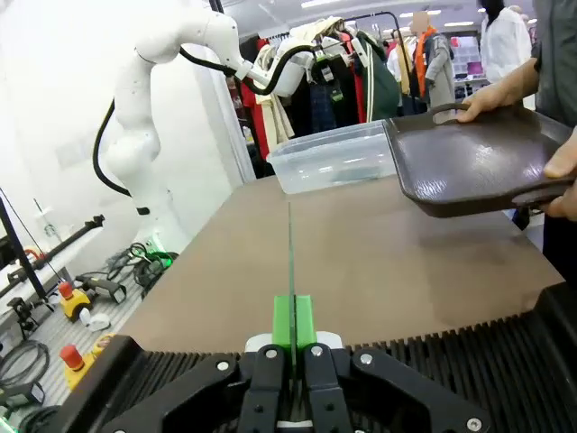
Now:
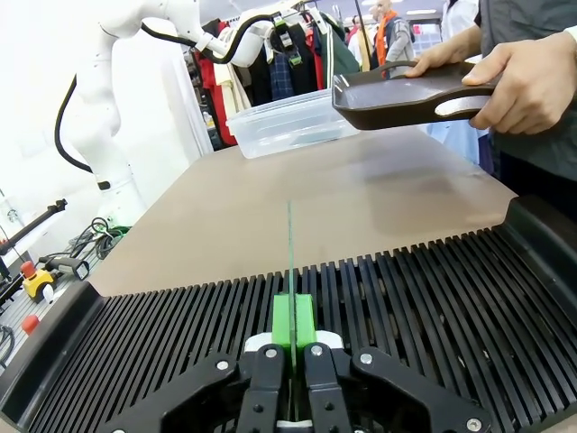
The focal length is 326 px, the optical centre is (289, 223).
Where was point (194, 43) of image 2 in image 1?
[234, 71]
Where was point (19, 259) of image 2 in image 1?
[55, 276]
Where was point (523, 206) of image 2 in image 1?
[554, 296]
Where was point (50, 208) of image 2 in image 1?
[87, 224]
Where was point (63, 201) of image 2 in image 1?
[101, 217]
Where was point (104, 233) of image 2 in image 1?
[142, 257]
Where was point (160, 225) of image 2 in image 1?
[199, 268]
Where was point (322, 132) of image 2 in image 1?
[362, 171]
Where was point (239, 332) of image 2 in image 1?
hidden
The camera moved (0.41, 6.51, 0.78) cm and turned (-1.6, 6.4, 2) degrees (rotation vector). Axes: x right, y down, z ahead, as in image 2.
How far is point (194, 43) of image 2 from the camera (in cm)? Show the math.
In image 1: (234, 71)
Lens distortion: too large to triangulate
Depth ≈ 80.0 cm
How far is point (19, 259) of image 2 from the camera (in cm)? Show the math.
In image 1: (55, 276)
Lens distortion: too large to triangulate
Depth ≈ 87.6 cm
